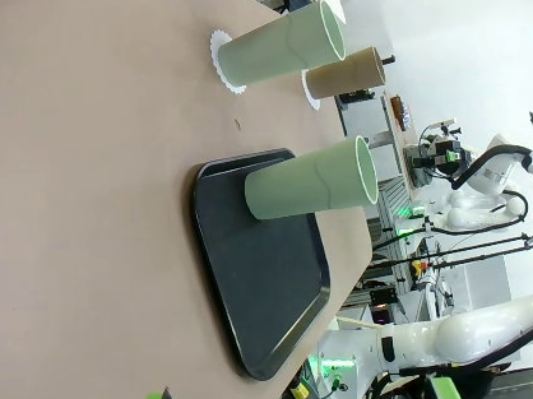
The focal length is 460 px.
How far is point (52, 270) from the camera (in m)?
0.298
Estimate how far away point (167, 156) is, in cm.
45.5
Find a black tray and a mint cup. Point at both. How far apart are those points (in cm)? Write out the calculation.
Black tray: pixel (267, 267), depth ≈ 61.2 cm
Mint cup: pixel (332, 177), depth ≈ 53.7 cm
Difference across the image ≈ 13.7 cm
Depth difference = 61.2 − 53.7 = 7.5 cm
Distance = √(difference across the image² + depth difference²) = √(13.7² + 7.5²) = 15.6 cm
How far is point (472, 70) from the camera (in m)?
3.171
